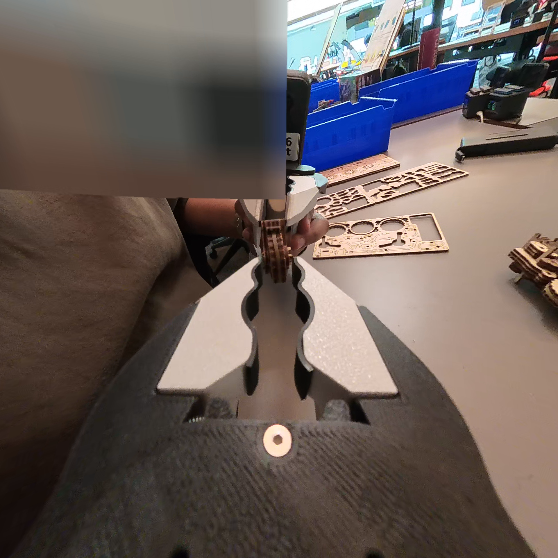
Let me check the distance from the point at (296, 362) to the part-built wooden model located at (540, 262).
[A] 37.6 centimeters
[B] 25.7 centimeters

[B] 25.7 centimeters

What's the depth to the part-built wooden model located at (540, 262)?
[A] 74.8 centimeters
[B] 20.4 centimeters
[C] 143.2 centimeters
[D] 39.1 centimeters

[B] 20.4 centimeters

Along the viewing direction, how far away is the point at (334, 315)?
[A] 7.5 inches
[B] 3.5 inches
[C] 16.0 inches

[B] 3.5 inches

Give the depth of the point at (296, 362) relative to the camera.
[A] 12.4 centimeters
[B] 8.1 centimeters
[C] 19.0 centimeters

[B] 8.1 centimeters

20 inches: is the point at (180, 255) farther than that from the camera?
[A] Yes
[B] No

[B] No

